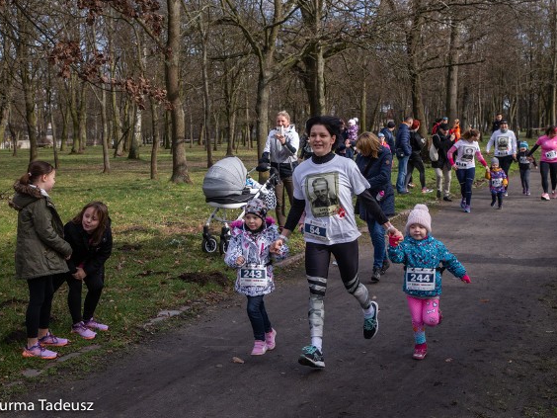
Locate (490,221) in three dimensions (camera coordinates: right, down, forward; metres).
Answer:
(4.36, 0.26, 12.98)

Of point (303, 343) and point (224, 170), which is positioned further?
point (224, 170)

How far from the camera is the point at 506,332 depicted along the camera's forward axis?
6200mm

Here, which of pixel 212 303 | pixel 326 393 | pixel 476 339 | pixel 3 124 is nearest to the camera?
pixel 326 393

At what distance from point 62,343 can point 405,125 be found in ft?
41.3

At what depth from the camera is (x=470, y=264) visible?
9.29 m

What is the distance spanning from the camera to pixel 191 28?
1894 cm

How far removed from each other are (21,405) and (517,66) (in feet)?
157

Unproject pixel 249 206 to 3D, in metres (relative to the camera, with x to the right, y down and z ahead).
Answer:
(-0.27, -0.03, 5.80)

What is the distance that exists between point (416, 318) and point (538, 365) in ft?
3.51

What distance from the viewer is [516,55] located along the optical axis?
127 feet

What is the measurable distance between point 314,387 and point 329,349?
0.91 m

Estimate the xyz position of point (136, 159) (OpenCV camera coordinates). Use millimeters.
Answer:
(-8615, -3003, 38570)

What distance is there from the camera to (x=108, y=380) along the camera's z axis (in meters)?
5.25

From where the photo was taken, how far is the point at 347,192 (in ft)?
18.1

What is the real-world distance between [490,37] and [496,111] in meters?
44.5

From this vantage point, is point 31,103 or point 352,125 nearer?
point 352,125

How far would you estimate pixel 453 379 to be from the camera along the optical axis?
5.05m

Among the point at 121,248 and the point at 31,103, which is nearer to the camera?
the point at 121,248

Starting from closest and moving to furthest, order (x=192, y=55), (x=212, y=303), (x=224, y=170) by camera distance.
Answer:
(x=212, y=303) → (x=224, y=170) → (x=192, y=55)

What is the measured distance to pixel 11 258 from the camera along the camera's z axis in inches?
399

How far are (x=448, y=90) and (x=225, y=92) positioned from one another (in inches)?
749

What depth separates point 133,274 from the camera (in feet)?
28.7
